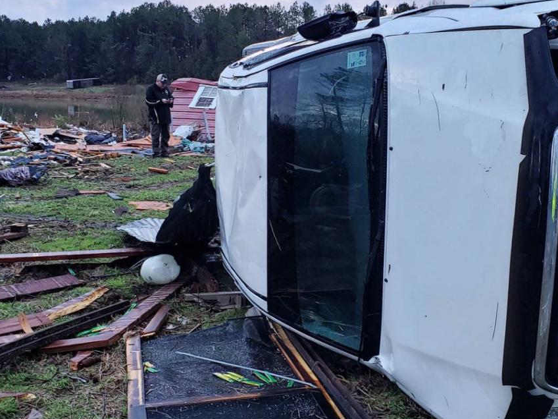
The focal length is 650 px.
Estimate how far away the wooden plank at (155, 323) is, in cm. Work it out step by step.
Opposite edges: (168, 305), (143, 337)
Actual size ≈ 31.9 cm
Size in the image = sqrt((168 - 143)^2 + (337 - 305)^2) = 41 px
Distance from the camera = focal length * actual size / size in the image = 650 * 31.9 / 41 = 505.7 cm
